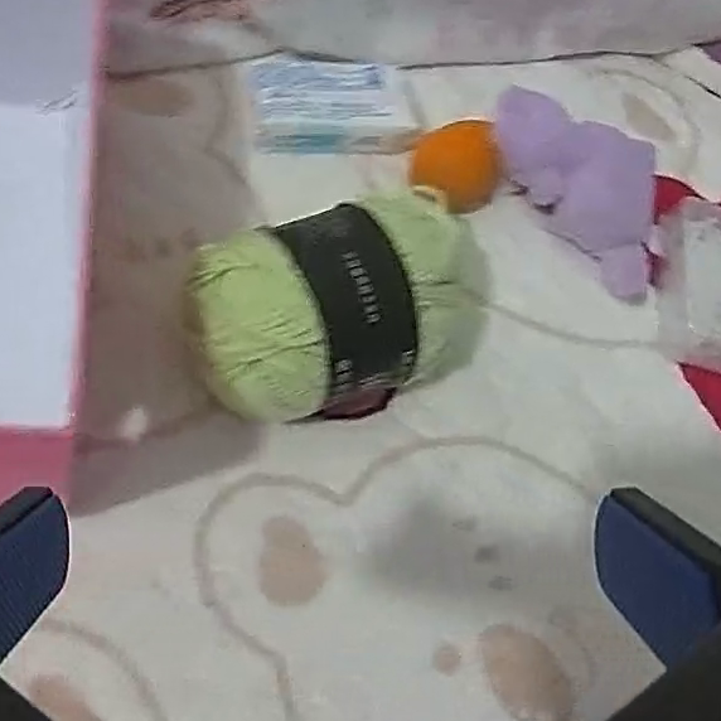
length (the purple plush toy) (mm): 105
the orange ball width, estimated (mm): 46
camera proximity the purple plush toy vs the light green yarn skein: light green yarn skein
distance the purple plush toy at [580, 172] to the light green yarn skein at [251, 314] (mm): 203
